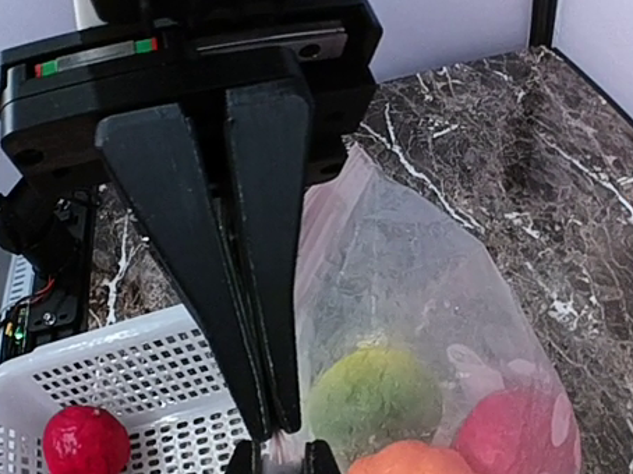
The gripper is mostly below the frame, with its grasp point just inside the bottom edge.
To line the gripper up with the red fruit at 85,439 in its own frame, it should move 149 millimeters left and 201 millimeters down.
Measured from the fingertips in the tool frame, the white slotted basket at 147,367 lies 107 millimeters left, 172 millimeters down and 207 millimeters forward.
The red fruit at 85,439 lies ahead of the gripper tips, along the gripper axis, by 150 millimeters.
